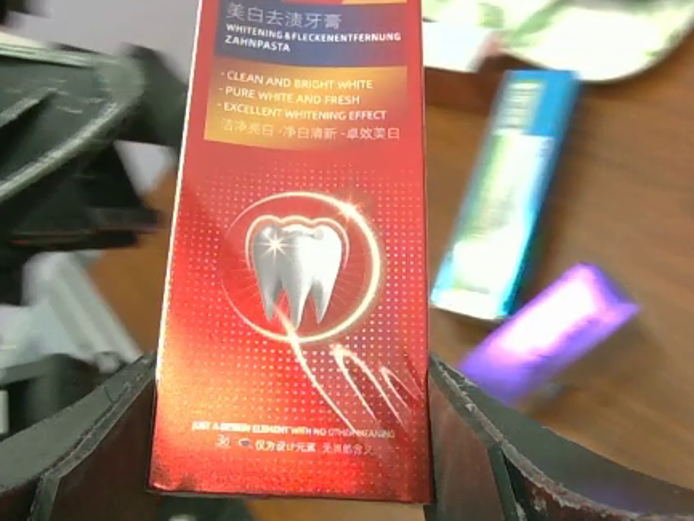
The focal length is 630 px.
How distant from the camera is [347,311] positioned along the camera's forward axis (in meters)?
0.13

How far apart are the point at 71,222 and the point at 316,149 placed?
5.28 inches

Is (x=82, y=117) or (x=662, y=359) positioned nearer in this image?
(x=82, y=117)

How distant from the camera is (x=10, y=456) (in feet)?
0.27

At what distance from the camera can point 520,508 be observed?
0.07 metres

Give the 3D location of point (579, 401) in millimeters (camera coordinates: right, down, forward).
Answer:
(144, 88, 400)

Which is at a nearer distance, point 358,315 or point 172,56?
point 358,315

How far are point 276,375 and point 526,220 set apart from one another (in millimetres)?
330

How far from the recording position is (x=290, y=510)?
1.516ft

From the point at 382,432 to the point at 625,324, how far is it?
328mm

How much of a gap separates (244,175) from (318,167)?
0.02m

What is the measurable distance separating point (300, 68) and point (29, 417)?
0.38m

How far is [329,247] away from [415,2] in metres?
0.07

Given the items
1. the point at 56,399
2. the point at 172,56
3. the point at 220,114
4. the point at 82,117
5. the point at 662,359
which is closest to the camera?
the point at 220,114

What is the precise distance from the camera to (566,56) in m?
0.50

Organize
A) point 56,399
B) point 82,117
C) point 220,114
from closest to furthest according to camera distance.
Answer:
point 220,114
point 82,117
point 56,399

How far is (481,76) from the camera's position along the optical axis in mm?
489

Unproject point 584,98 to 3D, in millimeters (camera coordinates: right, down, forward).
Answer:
(176, -120, 487)

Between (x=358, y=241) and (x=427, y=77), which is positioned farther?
(x=427, y=77)

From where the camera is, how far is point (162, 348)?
0.410ft

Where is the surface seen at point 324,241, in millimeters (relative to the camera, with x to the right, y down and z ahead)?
(-5, -4, 138)

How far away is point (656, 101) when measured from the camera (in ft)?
1.50

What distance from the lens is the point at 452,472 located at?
10.7 cm
